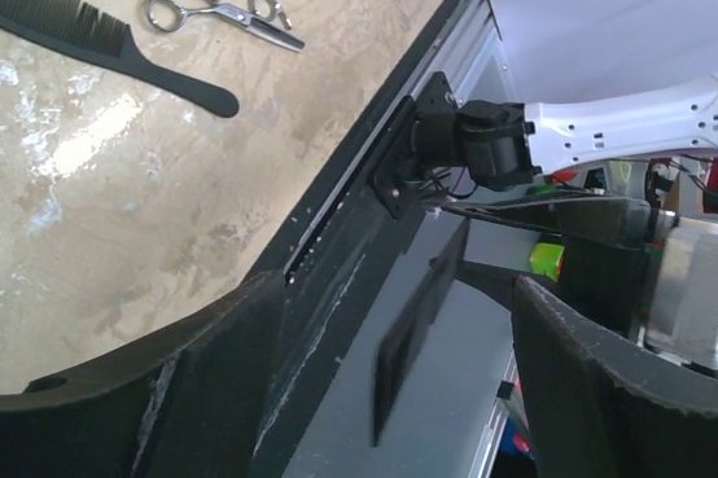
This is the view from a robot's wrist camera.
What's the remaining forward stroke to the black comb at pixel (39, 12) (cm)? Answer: 18.4 centimeters
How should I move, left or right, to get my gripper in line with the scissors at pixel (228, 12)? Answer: Left
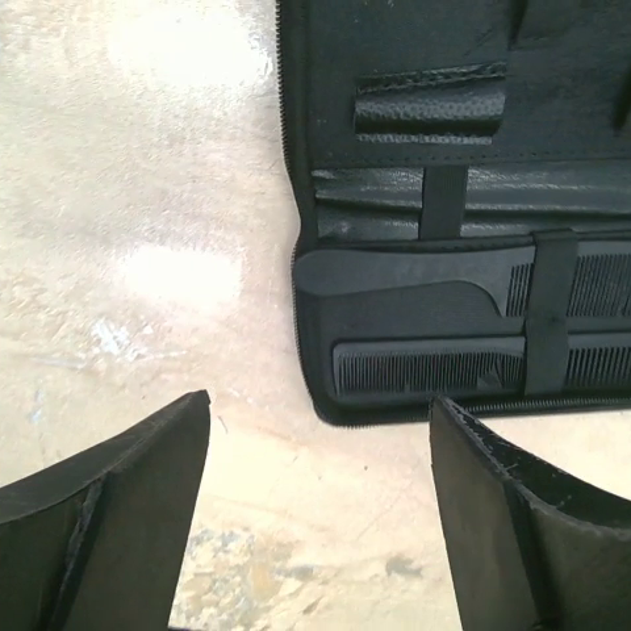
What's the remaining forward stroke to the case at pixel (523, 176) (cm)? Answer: 9.9 centimeters
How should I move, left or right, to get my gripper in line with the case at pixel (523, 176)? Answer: Right
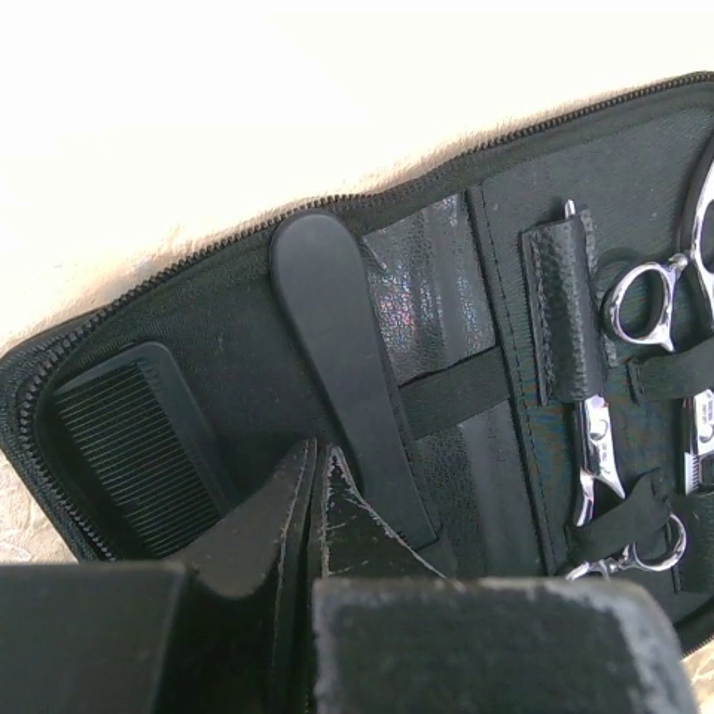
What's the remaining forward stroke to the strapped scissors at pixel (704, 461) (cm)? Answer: 2.7 centimeters
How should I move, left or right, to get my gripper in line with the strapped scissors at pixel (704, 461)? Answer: Right
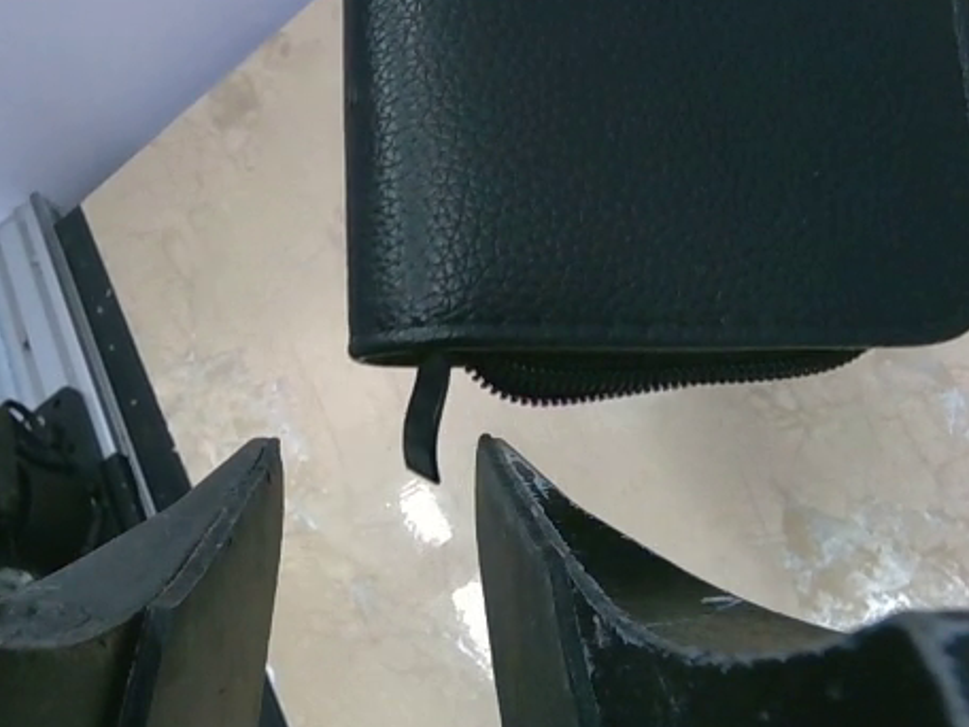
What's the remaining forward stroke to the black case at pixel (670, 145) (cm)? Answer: 2.7 centimeters
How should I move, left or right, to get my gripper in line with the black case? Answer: Right
